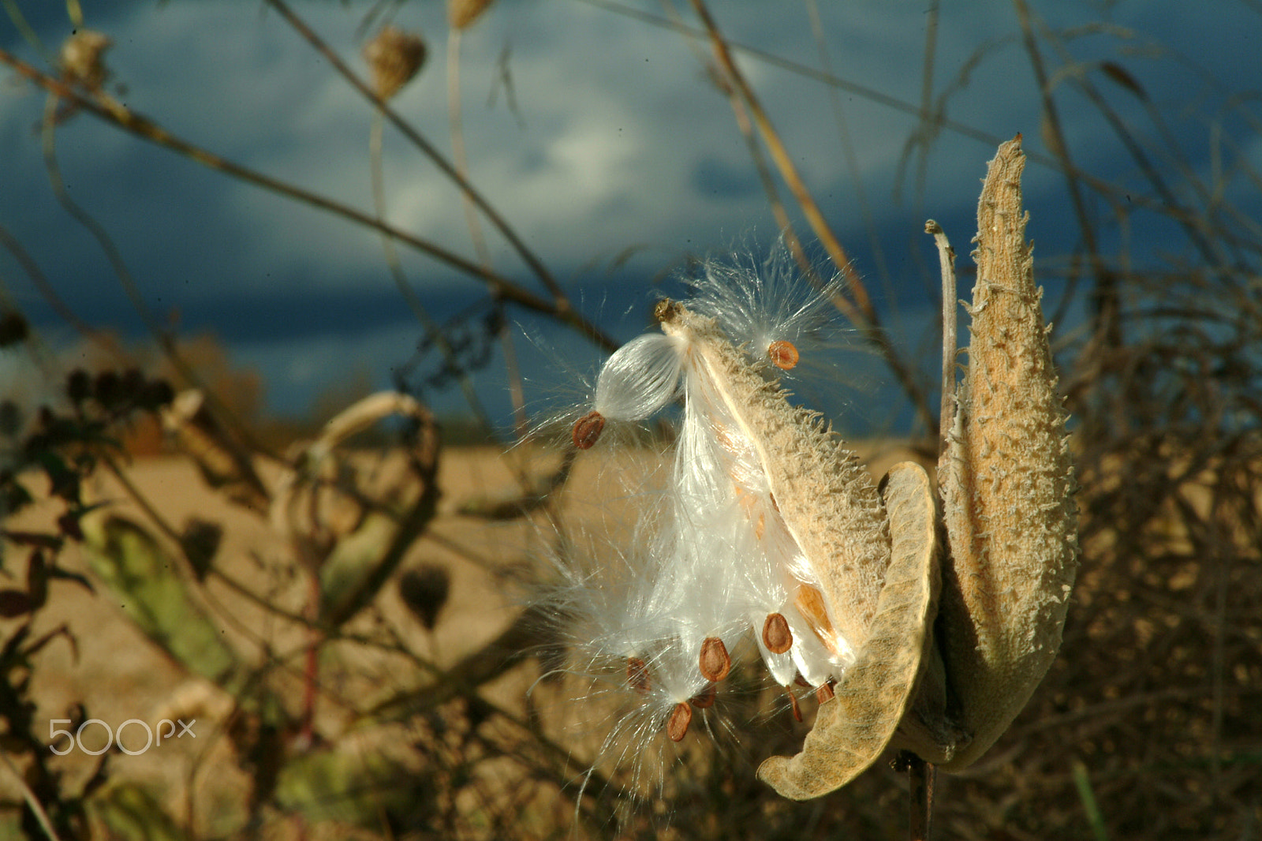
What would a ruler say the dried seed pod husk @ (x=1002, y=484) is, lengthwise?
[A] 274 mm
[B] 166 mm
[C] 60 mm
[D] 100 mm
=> D
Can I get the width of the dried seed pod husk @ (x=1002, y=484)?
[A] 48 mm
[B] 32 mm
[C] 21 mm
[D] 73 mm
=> C
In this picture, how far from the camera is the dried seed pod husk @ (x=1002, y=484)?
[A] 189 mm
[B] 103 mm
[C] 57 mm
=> A
